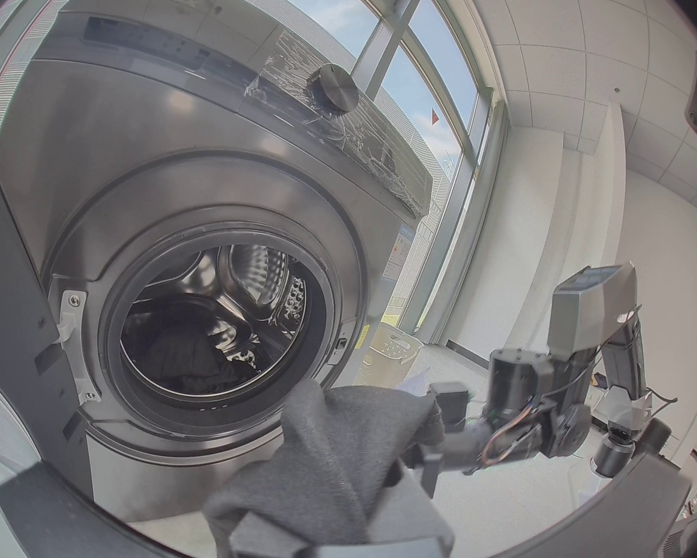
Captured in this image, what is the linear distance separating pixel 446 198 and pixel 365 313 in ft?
6.636

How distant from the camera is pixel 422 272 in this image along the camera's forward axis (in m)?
2.074

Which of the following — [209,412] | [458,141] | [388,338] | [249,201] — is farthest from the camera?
[458,141]

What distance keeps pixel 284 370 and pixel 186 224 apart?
1.029 ft

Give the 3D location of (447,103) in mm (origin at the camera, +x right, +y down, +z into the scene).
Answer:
(791, -1391, 1376)

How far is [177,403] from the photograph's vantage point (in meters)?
0.251

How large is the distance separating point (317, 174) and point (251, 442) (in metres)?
0.447

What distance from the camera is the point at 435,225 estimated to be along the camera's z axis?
1.993 metres

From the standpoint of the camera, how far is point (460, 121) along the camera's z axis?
1.594 m

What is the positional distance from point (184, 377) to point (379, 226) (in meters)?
0.437

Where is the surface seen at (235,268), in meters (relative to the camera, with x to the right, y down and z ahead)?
(-0.273, -0.026, 0.493)

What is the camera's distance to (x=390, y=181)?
0.315 metres

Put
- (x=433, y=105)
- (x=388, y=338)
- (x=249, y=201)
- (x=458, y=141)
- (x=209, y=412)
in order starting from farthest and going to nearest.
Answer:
1. (x=458, y=141)
2. (x=433, y=105)
3. (x=388, y=338)
4. (x=209, y=412)
5. (x=249, y=201)

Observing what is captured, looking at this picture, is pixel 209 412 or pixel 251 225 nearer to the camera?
pixel 251 225

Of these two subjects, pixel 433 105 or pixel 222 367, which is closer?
pixel 222 367

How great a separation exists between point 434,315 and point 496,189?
1.593 metres

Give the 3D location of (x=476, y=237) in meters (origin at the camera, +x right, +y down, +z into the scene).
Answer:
(1.324, -0.439, 2.082)

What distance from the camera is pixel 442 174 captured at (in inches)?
69.96

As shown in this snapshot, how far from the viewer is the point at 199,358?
0.348 meters

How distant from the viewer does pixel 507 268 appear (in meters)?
2.032

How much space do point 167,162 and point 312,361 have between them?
34.2 centimetres

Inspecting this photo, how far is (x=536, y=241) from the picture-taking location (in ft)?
6.154
